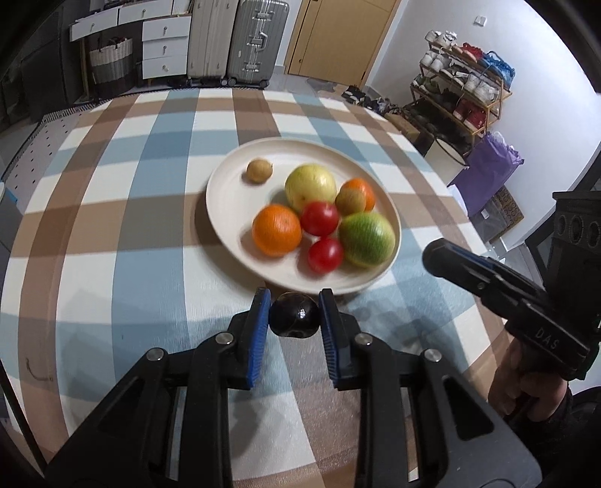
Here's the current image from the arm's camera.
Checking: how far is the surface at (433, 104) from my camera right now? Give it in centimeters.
Approximately 119.3 cm.

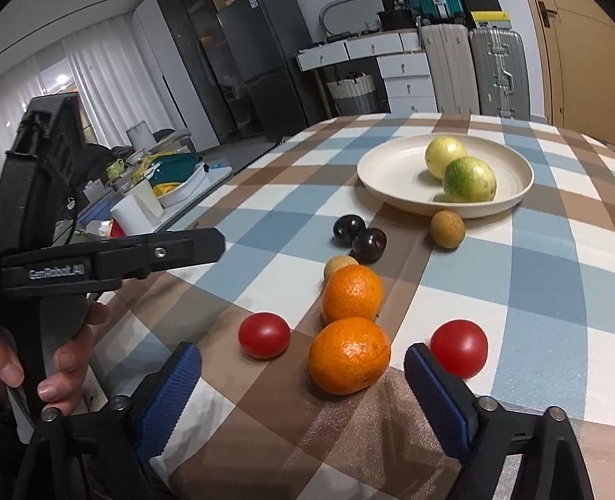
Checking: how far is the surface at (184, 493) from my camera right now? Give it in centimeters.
Approximately 10.0 cm.

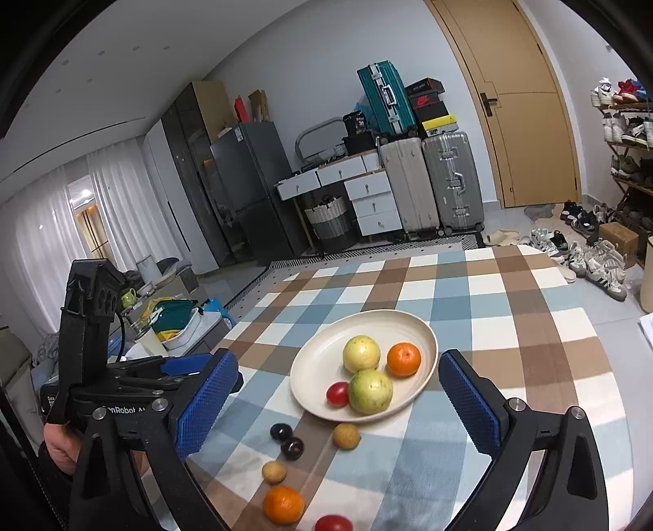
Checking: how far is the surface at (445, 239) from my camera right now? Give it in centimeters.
Approximately 167.4 cm.

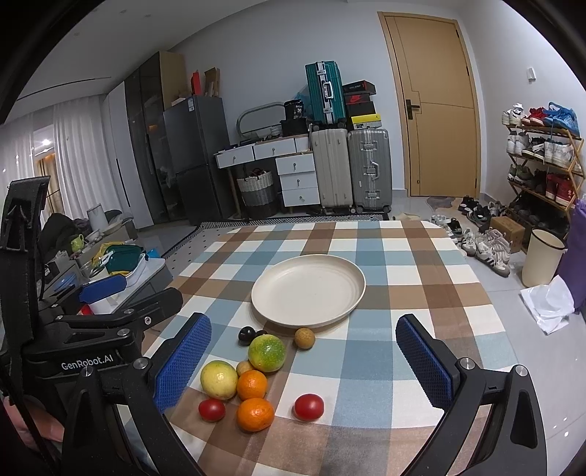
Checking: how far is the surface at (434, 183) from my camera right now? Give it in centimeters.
Approximately 206.0 cm.

